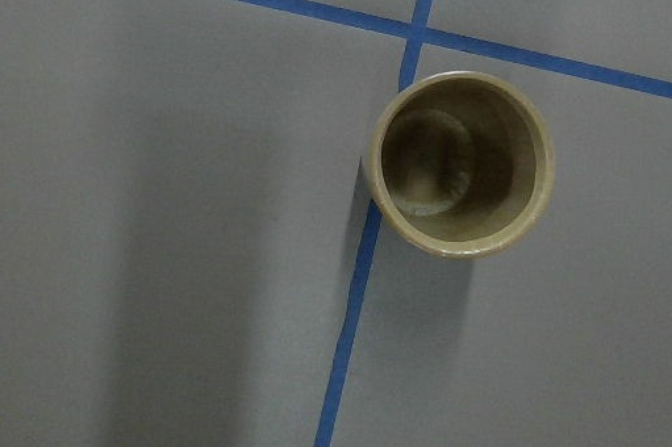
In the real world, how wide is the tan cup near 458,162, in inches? I'd put it at 3.7 in.
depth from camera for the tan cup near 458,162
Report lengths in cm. Close to 38.5 cm.
